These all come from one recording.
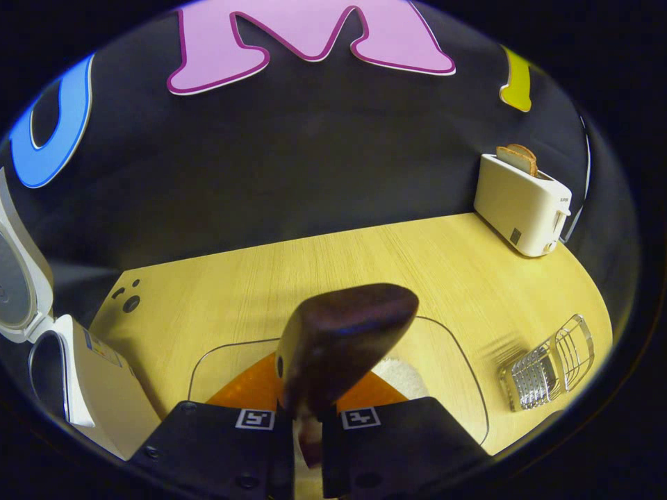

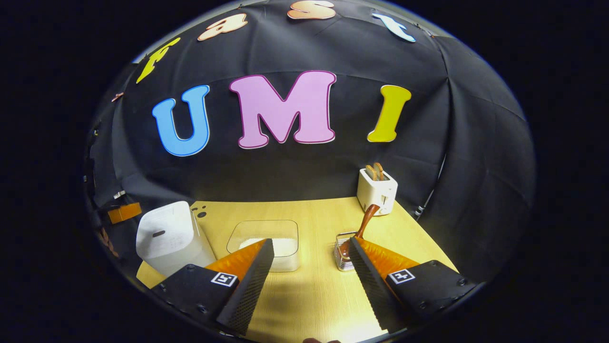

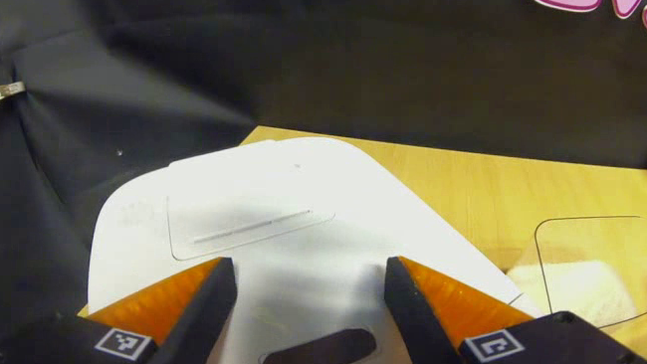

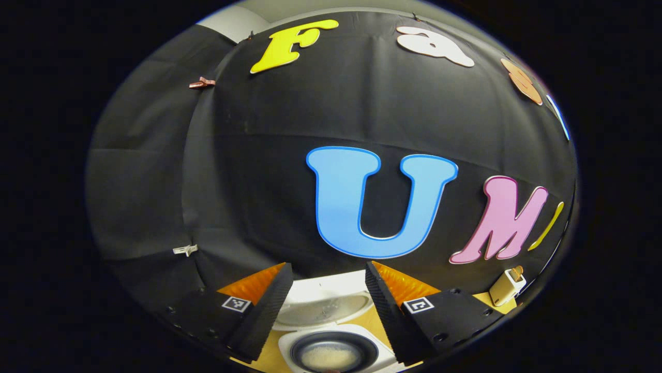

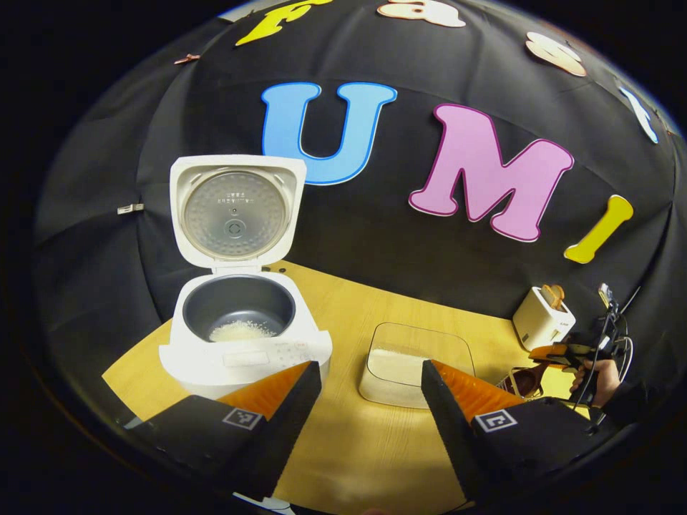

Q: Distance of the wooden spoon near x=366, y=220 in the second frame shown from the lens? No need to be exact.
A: 37 centimeters
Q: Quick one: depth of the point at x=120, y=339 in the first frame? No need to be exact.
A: 23 centimeters
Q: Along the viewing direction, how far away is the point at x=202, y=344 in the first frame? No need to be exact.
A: 25 centimeters
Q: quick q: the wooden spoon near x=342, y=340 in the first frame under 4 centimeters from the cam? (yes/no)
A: no
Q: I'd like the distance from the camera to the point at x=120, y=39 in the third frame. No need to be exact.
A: 45 centimeters
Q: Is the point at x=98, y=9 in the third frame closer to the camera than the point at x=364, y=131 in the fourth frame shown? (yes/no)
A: no
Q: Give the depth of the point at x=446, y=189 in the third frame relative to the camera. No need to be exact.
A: 50 centimeters
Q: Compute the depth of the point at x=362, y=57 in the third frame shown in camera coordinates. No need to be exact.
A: 42 centimeters
